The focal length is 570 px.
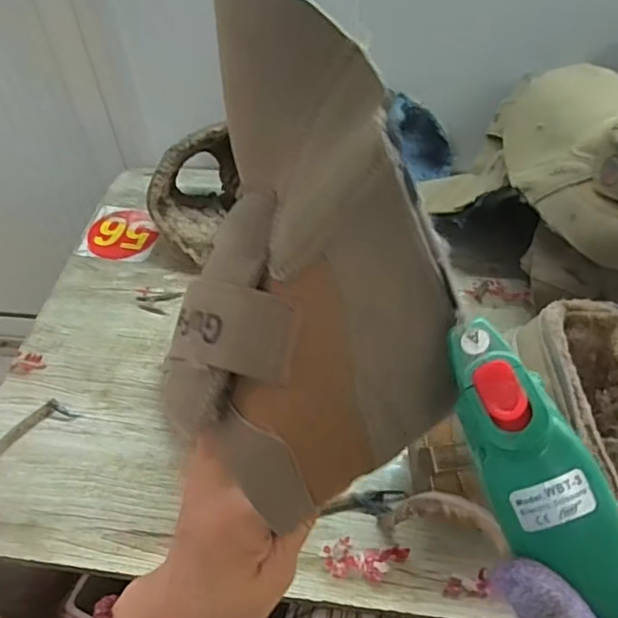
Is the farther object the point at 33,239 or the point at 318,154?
the point at 33,239

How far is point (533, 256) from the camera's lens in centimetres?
61.8

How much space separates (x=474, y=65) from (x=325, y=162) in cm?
70.3

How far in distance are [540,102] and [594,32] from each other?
0.22m

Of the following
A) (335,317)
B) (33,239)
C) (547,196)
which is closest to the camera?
(335,317)

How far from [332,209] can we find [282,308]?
4.3 centimetres

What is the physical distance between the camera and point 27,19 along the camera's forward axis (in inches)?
33.86

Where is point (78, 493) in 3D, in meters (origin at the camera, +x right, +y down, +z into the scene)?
(-0.216, 0.172, 0.519)

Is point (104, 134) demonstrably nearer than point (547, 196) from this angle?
No

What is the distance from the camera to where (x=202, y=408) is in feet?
0.77

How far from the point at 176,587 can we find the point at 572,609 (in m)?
0.17

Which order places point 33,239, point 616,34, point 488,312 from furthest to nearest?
1. point 33,239
2. point 616,34
3. point 488,312

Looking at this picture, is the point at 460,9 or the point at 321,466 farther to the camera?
the point at 460,9

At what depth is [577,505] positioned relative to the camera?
7.53 inches

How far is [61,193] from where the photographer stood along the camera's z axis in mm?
2189

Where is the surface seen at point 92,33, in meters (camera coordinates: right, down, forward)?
(-0.300, -0.379, 0.817)

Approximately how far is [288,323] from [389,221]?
0.181ft

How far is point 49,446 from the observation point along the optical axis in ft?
1.83

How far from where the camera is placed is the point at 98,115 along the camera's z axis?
3.041 feet

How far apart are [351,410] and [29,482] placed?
17.07 inches

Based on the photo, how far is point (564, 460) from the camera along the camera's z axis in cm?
19.3

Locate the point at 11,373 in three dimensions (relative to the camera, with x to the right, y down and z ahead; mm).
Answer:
(-335, 73, 633)

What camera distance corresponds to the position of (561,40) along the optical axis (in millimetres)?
790
